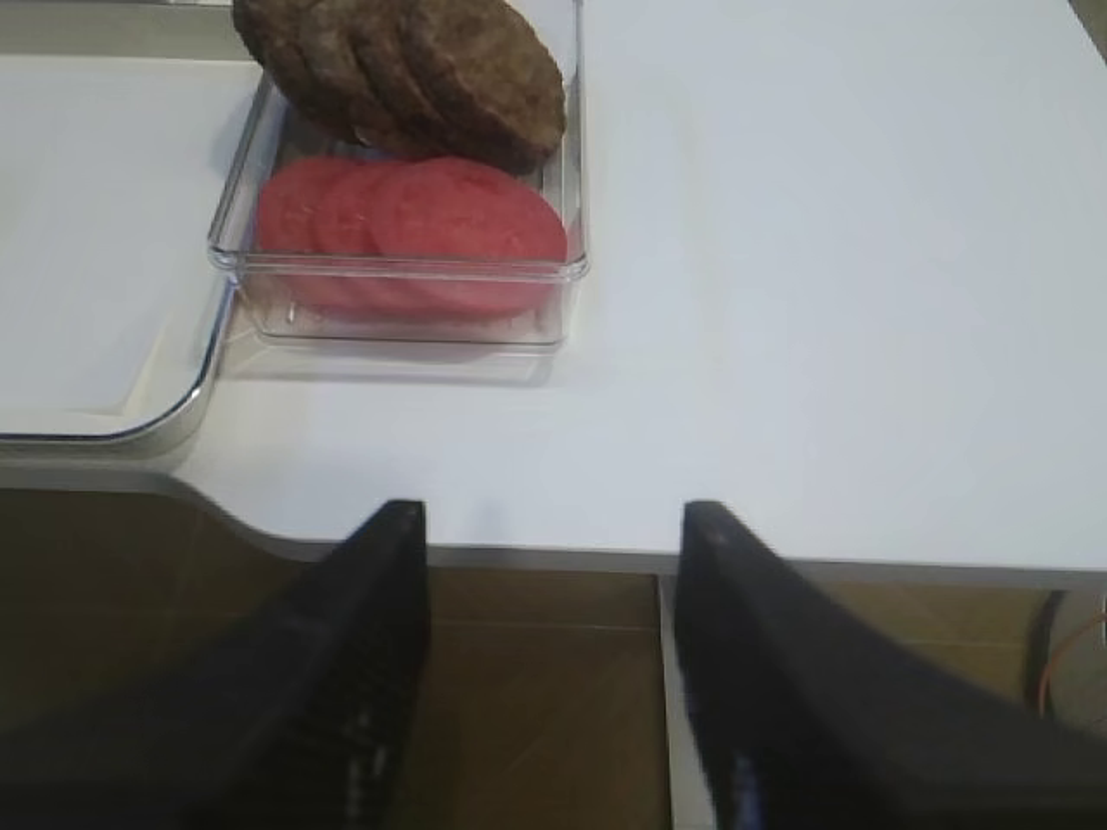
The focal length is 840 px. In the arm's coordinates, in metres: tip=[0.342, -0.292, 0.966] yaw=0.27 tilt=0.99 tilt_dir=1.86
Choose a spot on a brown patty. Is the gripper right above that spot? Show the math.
Brown patty: at (481, 68)
Going straight down, the gripper lands at: (559, 770)
Error right in the image ≈ -0.033 m
Error up in the image ≈ 0.264 m
Image right, in the arm's axes = (cos(yaw), sin(yaw)) = (cos(0.27), sin(0.27)) = (0.964, 0.267)
Image up, in the arm's axes = (-sin(yaw), cos(yaw)) = (-0.267, 0.964)
Move = error right × image right + error up × image up = -0.033 × (0.964, 0.267) + 0.264 × (-0.267, 0.964) = (-0.102, 0.246) m
Target = tip + move = (0.342, -0.292) + (-0.102, 0.246) = (0.240, -0.046) m
Distance to move = √((-0.102)² + 0.246²) = 0.266 m
Lined up (within 0.02 m)? 0.266 ≥ 0.02, so no
